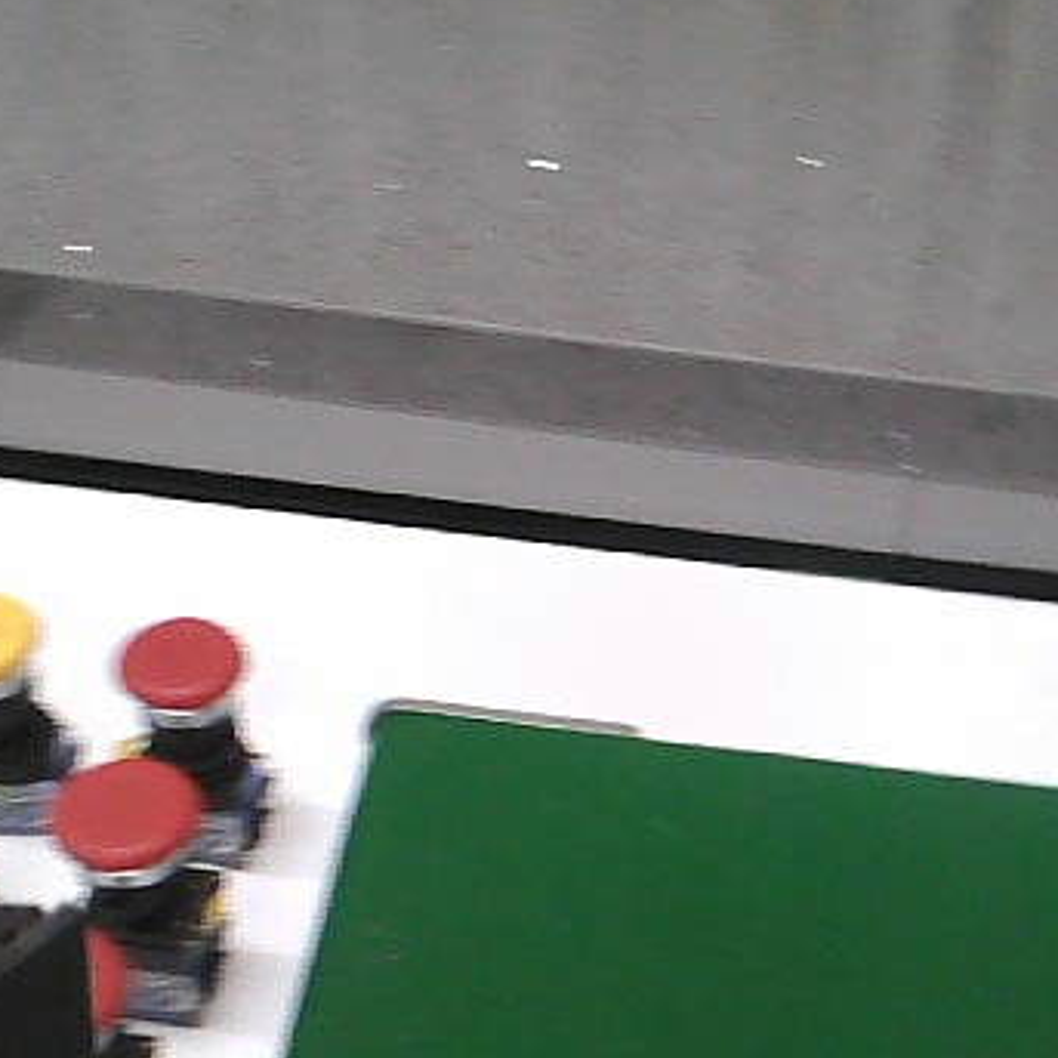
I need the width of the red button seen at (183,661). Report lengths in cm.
About 3.4 cm
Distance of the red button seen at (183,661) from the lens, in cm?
About 43.8 cm
